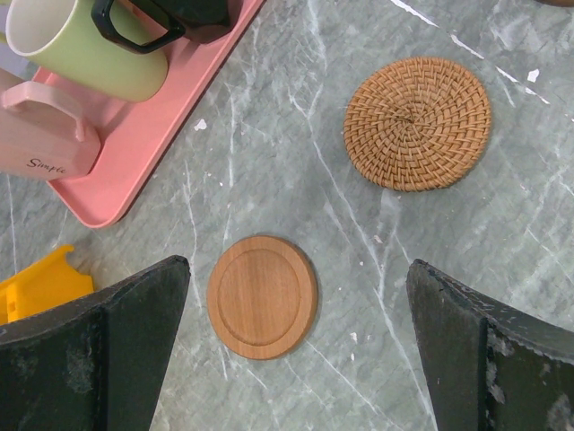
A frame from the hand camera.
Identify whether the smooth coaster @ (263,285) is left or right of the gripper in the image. From what I can see, left.
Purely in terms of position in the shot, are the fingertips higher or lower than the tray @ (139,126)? The fingertips are lower in the shot.
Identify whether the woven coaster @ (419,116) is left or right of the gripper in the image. From what I can see, right.
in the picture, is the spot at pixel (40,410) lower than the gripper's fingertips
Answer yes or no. Yes.
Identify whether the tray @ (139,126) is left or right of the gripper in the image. From what I can see, left.
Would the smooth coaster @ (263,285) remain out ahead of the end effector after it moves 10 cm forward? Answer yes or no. no
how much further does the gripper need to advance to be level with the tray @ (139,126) Still 21.9 cm.
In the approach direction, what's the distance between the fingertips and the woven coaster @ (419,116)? 14.0 cm in the pointing direction.
